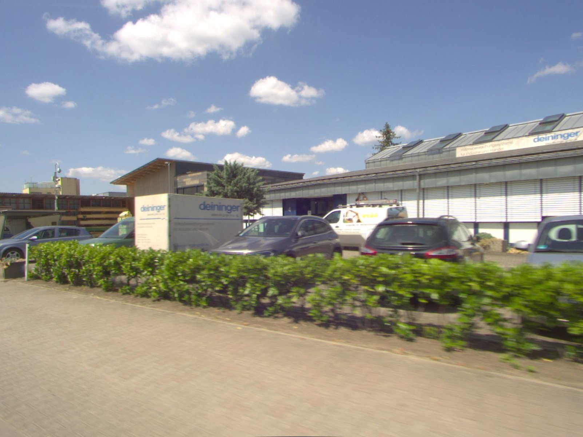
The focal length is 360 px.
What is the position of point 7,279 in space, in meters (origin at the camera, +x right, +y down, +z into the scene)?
(-7.85, 1.62, 9.99)

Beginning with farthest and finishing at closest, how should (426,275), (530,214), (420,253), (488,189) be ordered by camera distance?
(488,189), (530,214), (420,253), (426,275)

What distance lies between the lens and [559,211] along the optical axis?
40.1 feet

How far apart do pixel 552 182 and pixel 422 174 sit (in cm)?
476

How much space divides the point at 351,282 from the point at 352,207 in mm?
11297

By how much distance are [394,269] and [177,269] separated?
3982 mm

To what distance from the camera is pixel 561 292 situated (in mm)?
3366

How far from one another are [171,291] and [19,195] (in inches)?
2006

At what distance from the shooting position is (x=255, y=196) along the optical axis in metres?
20.0

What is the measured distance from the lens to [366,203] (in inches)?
629

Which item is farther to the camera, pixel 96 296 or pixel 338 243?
pixel 338 243

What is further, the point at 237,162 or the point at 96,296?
the point at 237,162

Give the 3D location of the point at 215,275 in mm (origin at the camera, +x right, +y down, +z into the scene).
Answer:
(-1266, 916, 5994)

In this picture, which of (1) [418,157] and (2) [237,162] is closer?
(2) [237,162]

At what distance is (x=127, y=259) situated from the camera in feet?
24.5

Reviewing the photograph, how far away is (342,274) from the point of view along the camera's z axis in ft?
15.2

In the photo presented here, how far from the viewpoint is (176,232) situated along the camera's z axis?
8678 mm

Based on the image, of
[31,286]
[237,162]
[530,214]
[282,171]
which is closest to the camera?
[31,286]

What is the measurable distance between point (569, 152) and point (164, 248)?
45.9ft

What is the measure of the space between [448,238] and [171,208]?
6104 mm

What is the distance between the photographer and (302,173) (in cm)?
6254

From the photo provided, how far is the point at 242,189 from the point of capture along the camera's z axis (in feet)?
64.4

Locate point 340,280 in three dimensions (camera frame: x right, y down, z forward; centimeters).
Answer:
(63, 78, 461)
